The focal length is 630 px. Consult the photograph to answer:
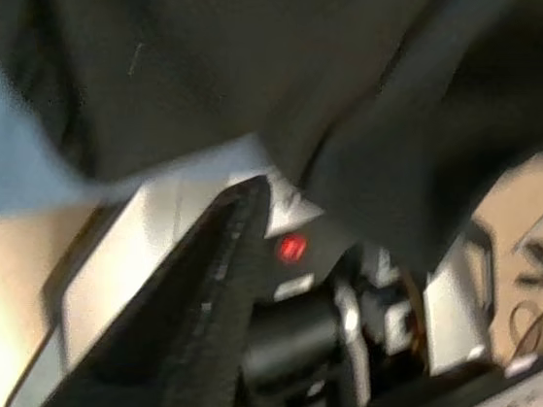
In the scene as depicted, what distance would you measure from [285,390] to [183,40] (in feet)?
1.920

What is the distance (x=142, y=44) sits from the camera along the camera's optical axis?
24.6 cm

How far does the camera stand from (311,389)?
2.506 ft

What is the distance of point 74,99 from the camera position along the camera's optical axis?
0.255 m

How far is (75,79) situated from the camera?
0.248m

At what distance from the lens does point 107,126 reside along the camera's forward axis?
25.8 cm

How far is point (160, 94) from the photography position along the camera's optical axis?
0.852ft

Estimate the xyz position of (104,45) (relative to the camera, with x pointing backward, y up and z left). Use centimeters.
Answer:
(-24.0, 5.5, 5.6)

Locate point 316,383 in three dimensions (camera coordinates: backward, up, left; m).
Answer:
(-0.763, -0.217, -0.055)

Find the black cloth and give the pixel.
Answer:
[386, 187]

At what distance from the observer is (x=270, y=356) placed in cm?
73.8

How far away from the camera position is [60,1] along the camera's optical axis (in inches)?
9.02
